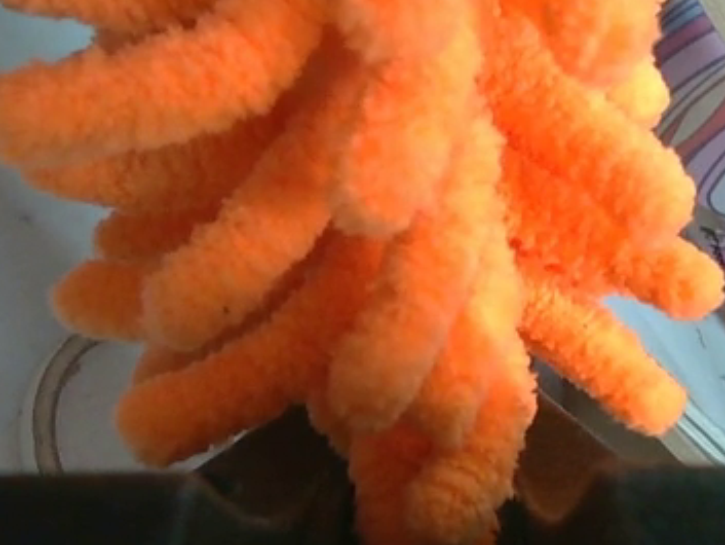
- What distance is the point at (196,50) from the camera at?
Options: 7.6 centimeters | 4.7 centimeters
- 7.6 centimeters
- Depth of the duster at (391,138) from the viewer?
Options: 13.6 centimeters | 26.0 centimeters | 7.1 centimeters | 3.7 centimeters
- 7.1 centimeters
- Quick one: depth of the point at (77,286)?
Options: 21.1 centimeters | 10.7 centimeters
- 10.7 centimeters
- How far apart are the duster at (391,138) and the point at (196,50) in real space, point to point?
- 2.1 centimeters
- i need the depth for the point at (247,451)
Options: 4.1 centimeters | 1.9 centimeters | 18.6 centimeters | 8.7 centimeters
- 8.7 centimeters
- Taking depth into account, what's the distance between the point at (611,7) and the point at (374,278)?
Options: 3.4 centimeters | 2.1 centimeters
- 3.4 centimeters
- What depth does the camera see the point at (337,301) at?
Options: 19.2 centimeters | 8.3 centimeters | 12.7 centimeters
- 8.3 centimeters
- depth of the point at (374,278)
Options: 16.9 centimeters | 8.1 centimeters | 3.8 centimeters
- 8.1 centimeters
